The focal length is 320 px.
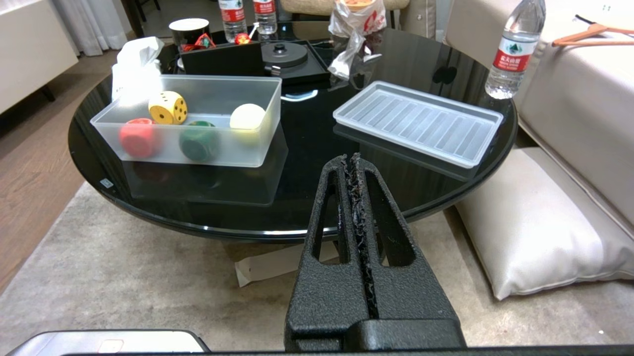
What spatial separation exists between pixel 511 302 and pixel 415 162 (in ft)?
1.706

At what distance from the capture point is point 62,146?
1.295 meters

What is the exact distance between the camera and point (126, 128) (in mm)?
473

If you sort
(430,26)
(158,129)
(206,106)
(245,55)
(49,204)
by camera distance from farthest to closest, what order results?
(430,26)
(49,204)
(245,55)
(206,106)
(158,129)

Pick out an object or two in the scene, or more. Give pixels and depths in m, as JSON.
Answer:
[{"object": "box", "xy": [198, 153], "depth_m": 0.490}]

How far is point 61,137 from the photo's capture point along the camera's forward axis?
1.346 m

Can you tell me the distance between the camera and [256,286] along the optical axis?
31.43 inches

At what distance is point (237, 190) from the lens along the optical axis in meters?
0.465

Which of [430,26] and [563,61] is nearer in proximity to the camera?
[563,61]

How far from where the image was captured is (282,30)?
1.014 meters

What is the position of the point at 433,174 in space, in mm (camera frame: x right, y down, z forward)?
(172, -2, 481)

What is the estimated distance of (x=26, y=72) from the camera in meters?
1.393

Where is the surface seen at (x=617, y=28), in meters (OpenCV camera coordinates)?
(0.874, -0.427, 0.944)

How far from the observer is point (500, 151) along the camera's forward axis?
20.00 inches

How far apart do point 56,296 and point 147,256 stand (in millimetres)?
215

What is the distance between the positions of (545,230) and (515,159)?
0.264 metres

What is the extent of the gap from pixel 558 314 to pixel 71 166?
157.6 centimetres

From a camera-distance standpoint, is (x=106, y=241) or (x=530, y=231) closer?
(x=530, y=231)
